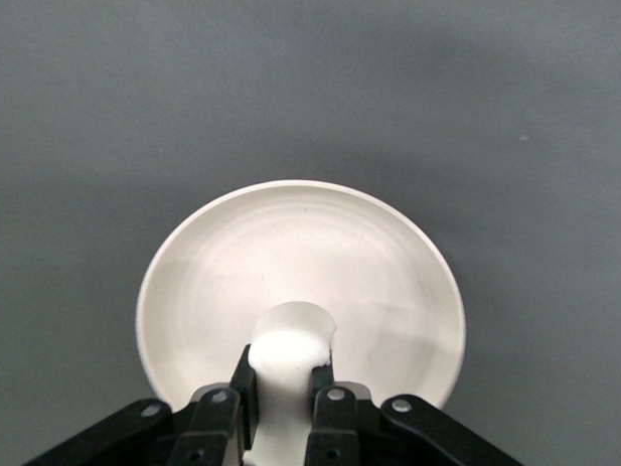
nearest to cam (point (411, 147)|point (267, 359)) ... point (267, 359)
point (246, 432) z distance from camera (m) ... 0.13
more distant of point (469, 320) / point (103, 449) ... point (469, 320)
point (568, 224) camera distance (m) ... 0.24
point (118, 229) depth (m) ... 0.25
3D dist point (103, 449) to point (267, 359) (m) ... 0.06
